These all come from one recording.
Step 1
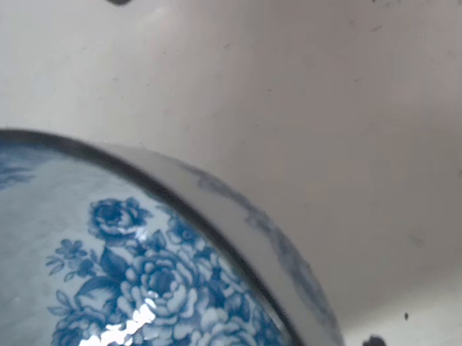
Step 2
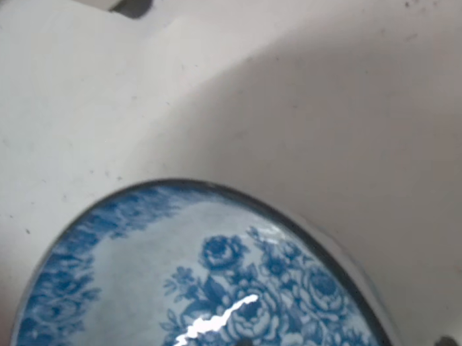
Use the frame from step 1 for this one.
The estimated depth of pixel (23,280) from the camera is 131 millimeters.
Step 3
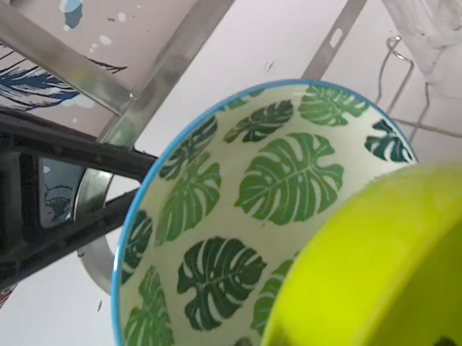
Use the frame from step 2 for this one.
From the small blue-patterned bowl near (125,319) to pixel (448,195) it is 108 millimeters.
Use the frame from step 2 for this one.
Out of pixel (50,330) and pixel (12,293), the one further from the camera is pixel (12,293).
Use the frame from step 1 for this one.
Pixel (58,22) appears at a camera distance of 226 millimeters.
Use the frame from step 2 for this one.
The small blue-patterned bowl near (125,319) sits 160 millimeters from the camera.
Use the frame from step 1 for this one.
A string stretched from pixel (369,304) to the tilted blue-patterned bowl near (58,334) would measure 92 millimeters.
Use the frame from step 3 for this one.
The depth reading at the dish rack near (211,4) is 216 millimeters.
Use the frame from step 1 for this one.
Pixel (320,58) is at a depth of 161 millimeters.
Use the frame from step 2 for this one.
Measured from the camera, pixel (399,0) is 133 millimeters away.
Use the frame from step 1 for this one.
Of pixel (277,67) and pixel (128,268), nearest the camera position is pixel (128,268).
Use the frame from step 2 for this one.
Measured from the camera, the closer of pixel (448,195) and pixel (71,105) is pixel (448,195).
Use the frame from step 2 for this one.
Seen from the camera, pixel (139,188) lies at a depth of 120 millimeters.
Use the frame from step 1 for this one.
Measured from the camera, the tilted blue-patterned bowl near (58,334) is 137 millimeters away.
